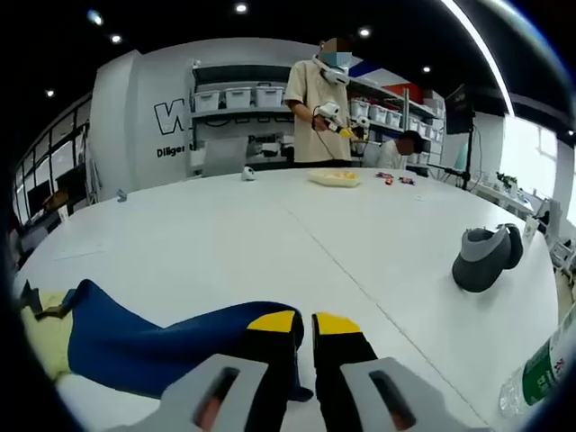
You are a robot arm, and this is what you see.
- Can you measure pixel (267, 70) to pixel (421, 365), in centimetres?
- Around 253.7 centimetres.
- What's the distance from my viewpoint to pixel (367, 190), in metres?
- Approximately 0.636 metres.
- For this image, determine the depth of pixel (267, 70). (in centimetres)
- Close to 165.6 centimetres.
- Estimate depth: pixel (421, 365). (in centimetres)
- Its depth is about 11.3 centimetres.
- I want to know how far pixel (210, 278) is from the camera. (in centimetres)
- Somewhere near 22.6 centimetres.
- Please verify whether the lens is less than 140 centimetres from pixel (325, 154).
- yes
